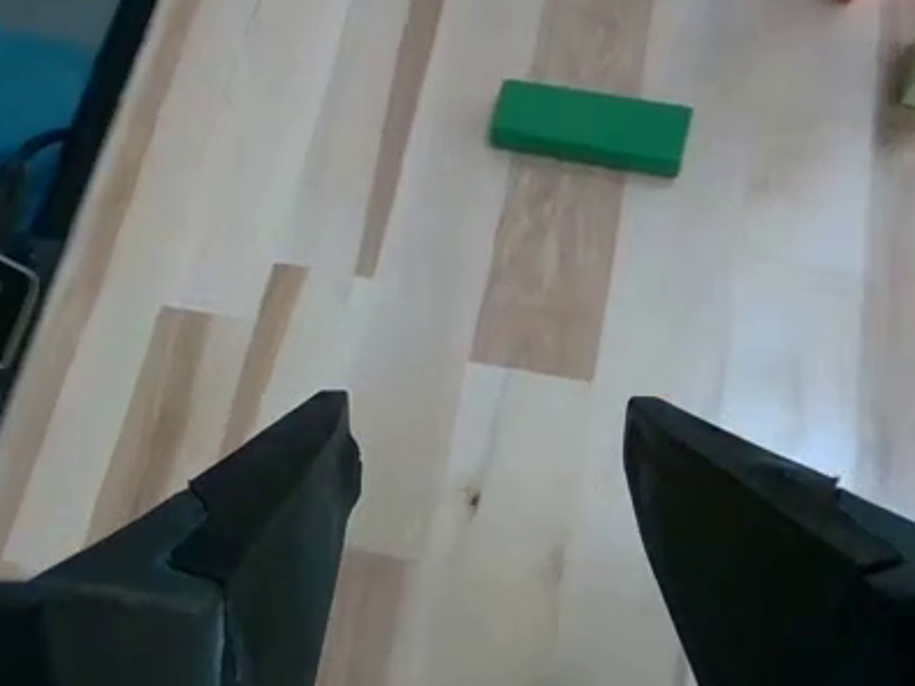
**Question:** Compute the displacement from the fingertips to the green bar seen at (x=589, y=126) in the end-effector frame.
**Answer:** right 53mm, then up 16mm, then forward 195mm

